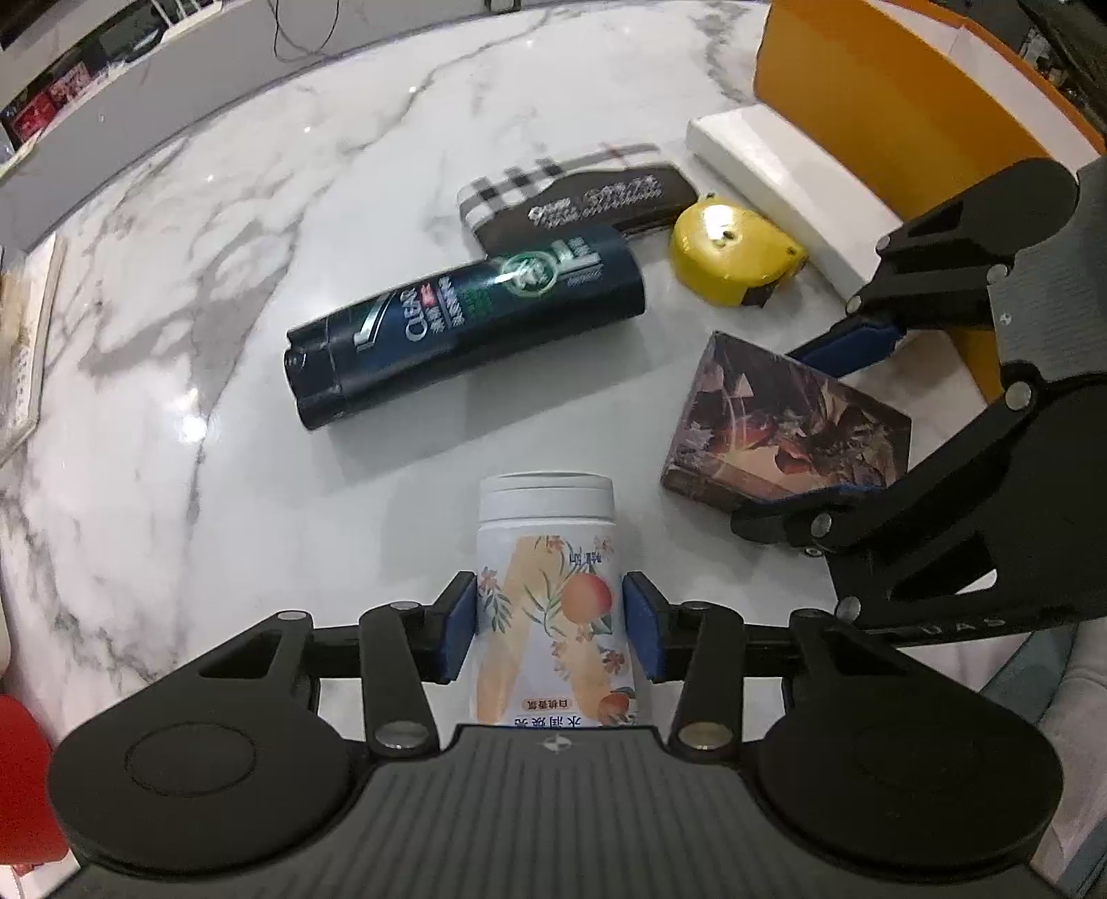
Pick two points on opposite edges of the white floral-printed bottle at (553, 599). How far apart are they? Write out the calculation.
Real span ~ 3.9 cm
Endpoints: (479, 599), (620, 599)
Span in pixels = 620 - 479 = 141 px
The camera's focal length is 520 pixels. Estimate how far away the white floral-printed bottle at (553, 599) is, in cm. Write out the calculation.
Depth = focal length * real span / span in pixels = 520 * 3.9 / 141 = 14.4 cm
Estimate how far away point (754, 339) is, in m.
0.200
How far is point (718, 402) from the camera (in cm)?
16.4
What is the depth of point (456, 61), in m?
0.291
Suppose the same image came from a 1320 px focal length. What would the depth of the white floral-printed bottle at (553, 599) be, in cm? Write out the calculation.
Depth = focal length * real span / span in pixels = 1320 * 3.9 / 141 = 36.5 cm
